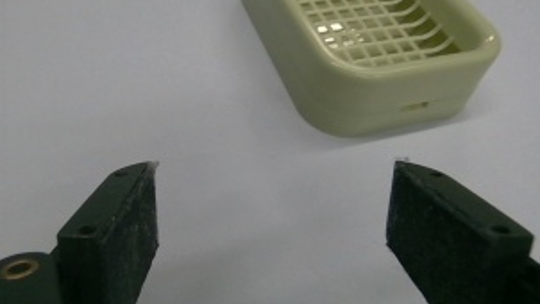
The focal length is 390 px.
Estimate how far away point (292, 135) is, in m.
0.167
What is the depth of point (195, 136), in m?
0.163
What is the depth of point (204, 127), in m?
0.166
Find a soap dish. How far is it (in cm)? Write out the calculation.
Pixel: (383, 45)
Edge pixels: (263, 43), (499, 43)
Size in the image = 499 − 263 = 236 px
Actual size ≈ 10.2 cm
Depth = focal length × actual size ÷ size in the image = 390 × 10.2 ÷ 236 = 16.9 cm
